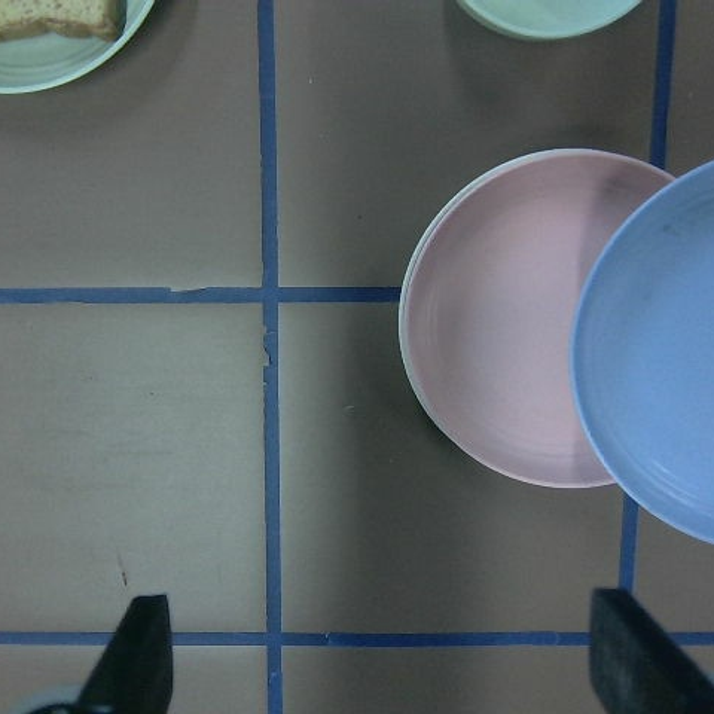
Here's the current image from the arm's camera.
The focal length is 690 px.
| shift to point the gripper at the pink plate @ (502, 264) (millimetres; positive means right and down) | [101, -88] |
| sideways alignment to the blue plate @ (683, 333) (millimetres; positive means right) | 185 |
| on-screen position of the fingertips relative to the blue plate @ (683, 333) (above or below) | below |
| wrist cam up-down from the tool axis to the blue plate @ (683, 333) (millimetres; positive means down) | -48 |
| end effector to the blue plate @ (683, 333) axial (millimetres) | 222 |
